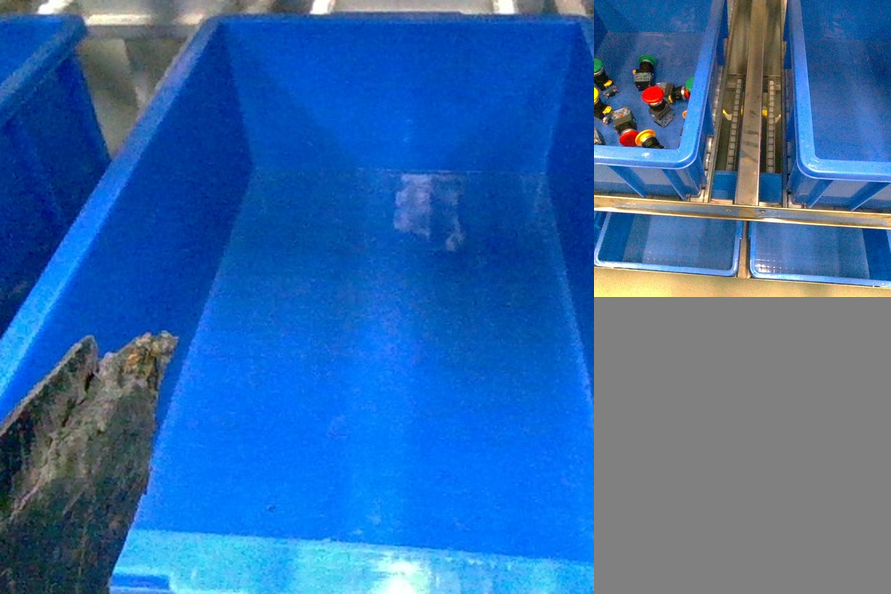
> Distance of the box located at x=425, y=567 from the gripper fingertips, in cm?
15.7 centimeters.
